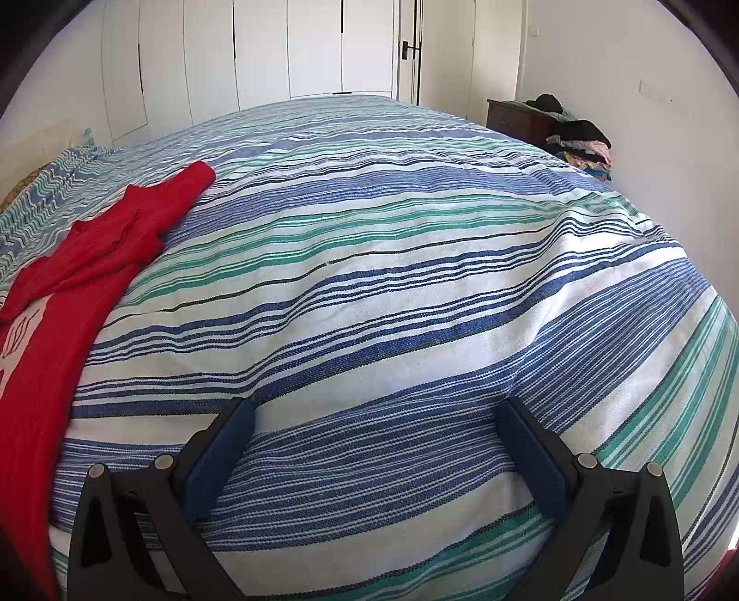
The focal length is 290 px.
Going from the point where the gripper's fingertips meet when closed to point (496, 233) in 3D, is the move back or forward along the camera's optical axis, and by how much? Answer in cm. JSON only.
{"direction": "forward", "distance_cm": 3.9}

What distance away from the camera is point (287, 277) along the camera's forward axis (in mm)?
140

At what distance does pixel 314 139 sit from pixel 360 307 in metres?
0.36

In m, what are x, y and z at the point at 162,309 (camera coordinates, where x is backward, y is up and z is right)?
(-0.127, 0.004, -0.116)

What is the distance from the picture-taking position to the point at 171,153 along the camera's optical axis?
1.624ft

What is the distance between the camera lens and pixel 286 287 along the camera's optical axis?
0.443 ft

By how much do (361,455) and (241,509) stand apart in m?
0.05

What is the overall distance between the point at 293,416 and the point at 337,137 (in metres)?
0.39

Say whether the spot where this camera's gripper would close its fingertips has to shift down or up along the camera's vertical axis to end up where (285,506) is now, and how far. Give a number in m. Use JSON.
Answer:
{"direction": "down", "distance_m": 0.024}

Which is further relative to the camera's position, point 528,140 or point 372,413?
point 528,140

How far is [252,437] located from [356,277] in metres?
0.09

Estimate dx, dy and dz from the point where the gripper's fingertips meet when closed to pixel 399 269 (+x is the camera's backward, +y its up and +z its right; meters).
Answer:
(-0.013, 0.060, 0.013)

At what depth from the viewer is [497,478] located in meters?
0.08

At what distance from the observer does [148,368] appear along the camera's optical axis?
10.1 cm

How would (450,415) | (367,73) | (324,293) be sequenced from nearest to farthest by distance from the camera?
(450,415) < (324,293) < (367,73)

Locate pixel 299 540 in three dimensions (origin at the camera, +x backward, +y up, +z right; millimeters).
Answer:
(-65, -69, -22)

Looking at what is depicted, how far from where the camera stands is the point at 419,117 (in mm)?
525

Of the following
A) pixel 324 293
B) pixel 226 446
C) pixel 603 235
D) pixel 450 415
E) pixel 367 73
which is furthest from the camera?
pixel 367 73

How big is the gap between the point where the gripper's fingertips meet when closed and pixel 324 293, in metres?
0.05

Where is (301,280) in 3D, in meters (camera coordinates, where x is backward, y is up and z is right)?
(-0.137, 0.017, -0.035)

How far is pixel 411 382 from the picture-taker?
0.343 feet

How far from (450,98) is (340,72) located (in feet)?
3.89

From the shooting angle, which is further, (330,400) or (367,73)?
(367,73)

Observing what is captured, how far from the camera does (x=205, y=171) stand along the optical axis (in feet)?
0.76

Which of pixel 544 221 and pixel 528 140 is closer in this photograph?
pixel 544 221

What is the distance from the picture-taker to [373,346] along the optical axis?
11.2 centimetres

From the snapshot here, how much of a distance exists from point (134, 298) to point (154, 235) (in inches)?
2.64
